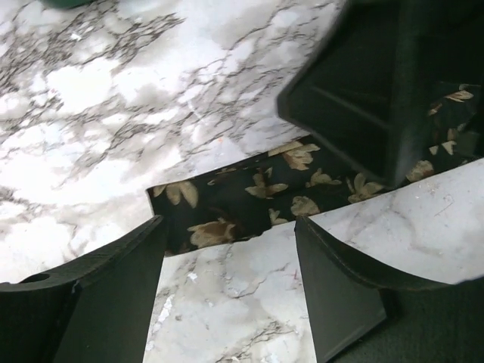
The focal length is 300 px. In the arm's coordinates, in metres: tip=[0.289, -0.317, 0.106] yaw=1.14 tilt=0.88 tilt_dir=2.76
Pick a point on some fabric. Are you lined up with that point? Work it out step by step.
Fabric: pixel (229, 204)
Going straight down, the gripper lands at: (237, 214)
Gap right in the image ≈ -0.006 m
Gap up in the image ≈ 0.007 m
Image right, in the arm's axes = (cos(yaw), sin(yaw)) = (cos(1.14), sin(1.14)) = (0.418, 0.909)
Image up, in the arm's axes = (-sin(yaw), cos(yaw)) = (-0.909, 0.418)
Move = gap right · image right + gap up · image up = -0.006 · (0.418, 0.909) + 0.007 · (-0.909, 0.418) = (-0.009, -0.003) m
New position = tip + move = (0.289, -0.317) + (-0.009, -0.003) = (0.280, -0.320) m
Distance to move = √((-0.009)² + (-0.003)²) = 0.009 m
Lined up (within 0.02 m)? 0.009 < 0.02, so yes
